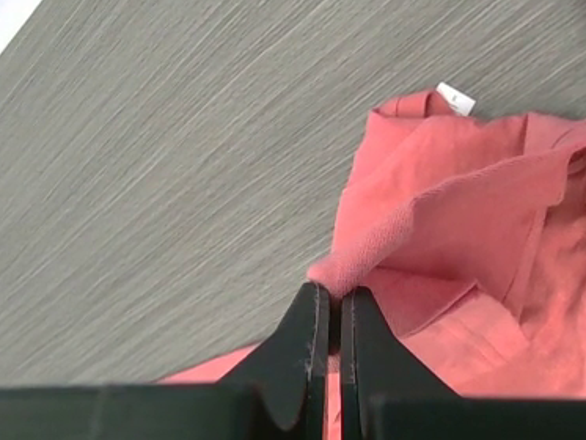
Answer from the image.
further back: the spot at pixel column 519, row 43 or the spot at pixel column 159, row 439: The spot at pixel column 519, row 43.
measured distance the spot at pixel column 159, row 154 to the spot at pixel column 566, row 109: 0.305 m.
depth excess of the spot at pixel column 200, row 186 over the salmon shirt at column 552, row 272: 0.174 m.
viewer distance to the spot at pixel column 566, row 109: 0.305 m.
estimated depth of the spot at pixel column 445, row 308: 0.260 m.
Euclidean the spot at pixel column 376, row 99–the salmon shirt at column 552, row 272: 0.150 m.
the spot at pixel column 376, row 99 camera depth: 0.373 m.
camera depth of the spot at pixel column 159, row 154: 0.489 m.
